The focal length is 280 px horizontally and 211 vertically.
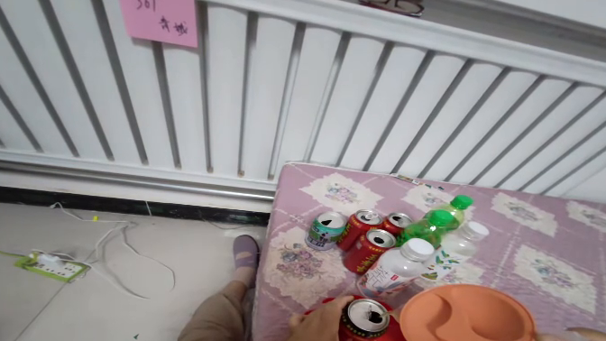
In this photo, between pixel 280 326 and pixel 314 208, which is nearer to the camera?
pixel 280 326

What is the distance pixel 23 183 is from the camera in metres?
1.02

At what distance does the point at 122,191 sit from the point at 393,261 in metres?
1.04

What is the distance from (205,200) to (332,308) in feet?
2.88

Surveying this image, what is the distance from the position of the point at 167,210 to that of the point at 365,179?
0.82m

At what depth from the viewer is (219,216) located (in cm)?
121.3

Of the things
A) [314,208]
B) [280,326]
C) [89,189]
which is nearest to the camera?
[280,326]

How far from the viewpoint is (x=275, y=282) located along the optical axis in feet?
1.48

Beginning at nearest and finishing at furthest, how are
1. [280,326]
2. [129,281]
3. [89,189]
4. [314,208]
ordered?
[280,326], [314,208], [129,281], [89,189]

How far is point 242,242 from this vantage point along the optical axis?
0.94 meters

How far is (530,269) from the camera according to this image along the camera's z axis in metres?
0.60

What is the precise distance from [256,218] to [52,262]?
2.572 ft

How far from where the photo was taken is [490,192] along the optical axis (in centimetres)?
97.3

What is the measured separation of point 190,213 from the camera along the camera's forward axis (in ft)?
3.86

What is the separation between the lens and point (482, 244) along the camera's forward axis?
65.2cm

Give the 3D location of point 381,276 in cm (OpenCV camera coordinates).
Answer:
(12.2, 21.5, 40.2)

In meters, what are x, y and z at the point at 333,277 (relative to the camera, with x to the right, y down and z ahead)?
(0.057, 0.259, 0.479)

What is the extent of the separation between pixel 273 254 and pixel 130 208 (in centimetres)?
92.8

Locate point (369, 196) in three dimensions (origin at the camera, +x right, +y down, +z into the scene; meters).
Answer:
(0.183, 0.097, 0.781)

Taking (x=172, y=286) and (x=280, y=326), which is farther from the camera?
(x=172, y=286)

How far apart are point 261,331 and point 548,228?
907mm

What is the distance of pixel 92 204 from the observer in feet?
3.82
